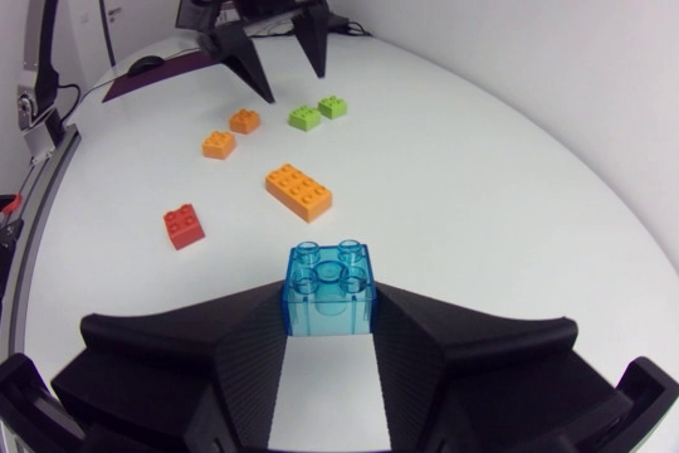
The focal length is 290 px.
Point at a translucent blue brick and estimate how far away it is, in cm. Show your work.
Pixel: (330, 288)
Endpoints: (283, 288), (375, 288)
Size in pixels = 375 − 283 = 92 px
True size ≈ 3.2 cm
Depth = focal length × true size / size in pixels = 290 × 3.2 / 92 = 10.1 cm
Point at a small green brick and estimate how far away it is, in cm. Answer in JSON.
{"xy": [304, 117], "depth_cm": 36.6}
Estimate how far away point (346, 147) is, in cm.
35.3
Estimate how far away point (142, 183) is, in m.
0.296
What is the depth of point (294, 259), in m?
0.108
